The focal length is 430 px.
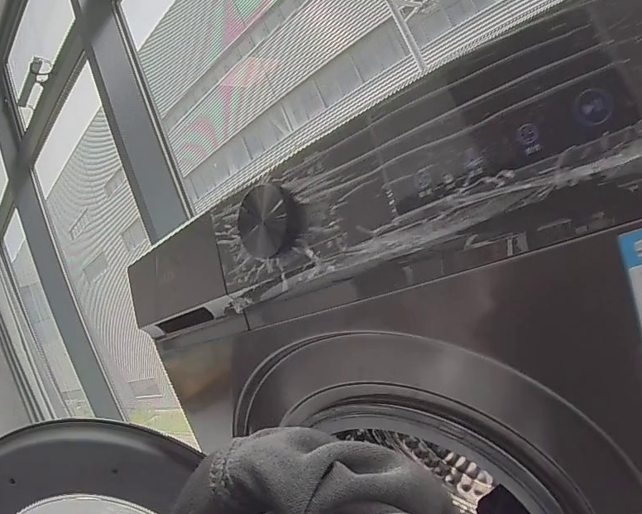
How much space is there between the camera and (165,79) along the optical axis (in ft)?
4.733

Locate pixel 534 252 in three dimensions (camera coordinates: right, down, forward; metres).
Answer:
(0.123, -0.004, 0.236)

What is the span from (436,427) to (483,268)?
13.6 cm

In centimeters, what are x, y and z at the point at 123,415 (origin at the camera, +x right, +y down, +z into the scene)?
(-120.7, 97.0, 236.4)

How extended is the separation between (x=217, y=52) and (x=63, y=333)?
6.666 ft

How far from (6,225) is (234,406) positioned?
11.677ft

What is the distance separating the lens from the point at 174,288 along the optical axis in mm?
458

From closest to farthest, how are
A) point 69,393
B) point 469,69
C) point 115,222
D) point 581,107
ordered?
point 581,107 → point 469,69 → point 115,222 → point 69,393

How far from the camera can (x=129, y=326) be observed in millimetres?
2035

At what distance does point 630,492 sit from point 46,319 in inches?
136.38

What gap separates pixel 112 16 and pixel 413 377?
72.24 inches

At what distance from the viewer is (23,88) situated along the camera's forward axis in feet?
6.474

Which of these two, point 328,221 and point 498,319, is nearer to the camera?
point 498,319

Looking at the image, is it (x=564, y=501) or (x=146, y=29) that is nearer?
(x=564, y=501)

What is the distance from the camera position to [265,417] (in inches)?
17.27

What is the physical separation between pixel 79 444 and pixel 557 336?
1.563 feet

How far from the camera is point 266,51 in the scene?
114.4 centimetres

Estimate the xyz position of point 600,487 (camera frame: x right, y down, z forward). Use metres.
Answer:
(0.194, 0.153, 0.241)

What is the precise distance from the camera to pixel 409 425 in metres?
0.323

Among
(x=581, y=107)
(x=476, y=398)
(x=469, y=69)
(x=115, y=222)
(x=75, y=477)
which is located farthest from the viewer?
(x=115, y=222)

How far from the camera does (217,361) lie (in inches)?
17.78

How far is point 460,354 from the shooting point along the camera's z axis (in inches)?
11.11

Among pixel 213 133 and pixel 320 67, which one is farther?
pixel 213 133
